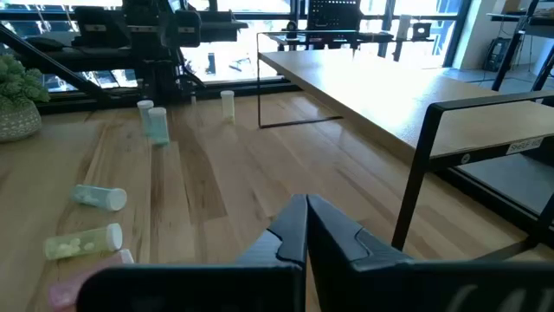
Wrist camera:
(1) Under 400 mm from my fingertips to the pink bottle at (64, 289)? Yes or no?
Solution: yes
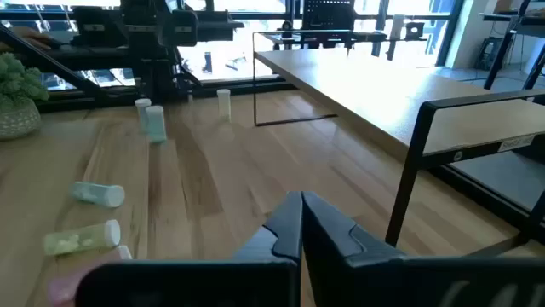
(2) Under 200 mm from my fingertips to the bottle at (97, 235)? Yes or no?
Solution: no
